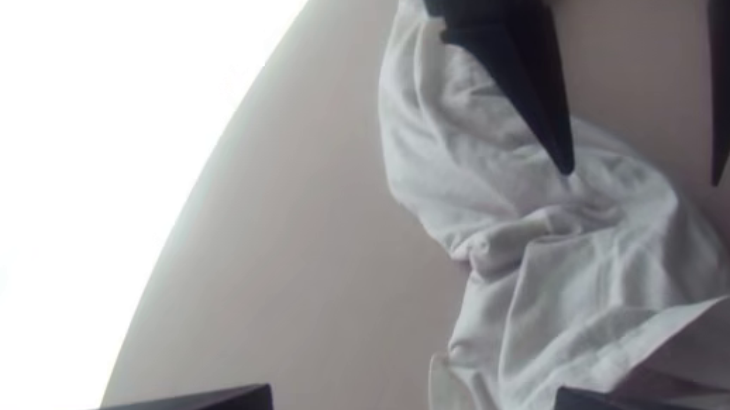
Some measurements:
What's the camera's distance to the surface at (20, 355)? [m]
~0.485 metres.

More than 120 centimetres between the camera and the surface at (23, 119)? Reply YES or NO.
NO.

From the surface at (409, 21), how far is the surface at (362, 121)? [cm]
~12.3 centimetres.

